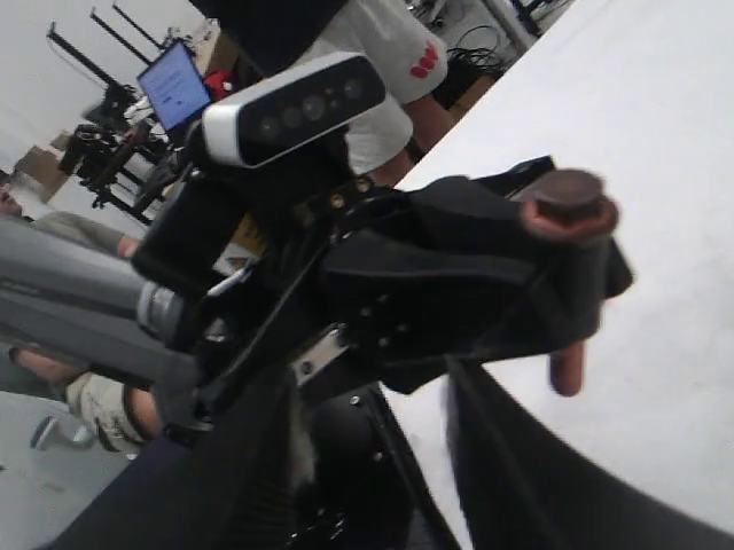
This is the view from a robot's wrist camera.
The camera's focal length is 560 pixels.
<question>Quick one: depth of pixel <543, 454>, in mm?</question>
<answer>about 81 mm</answer>
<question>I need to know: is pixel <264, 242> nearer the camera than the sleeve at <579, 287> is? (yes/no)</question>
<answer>no</answer>
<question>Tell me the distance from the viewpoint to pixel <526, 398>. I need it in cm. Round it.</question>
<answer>about 43 cm</answer>
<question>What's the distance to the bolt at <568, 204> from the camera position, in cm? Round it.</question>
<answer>about 14 cm</answer>
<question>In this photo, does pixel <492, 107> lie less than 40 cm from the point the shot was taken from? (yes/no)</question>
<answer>no</answer>
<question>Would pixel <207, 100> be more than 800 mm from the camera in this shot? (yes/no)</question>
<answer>yes</answer>
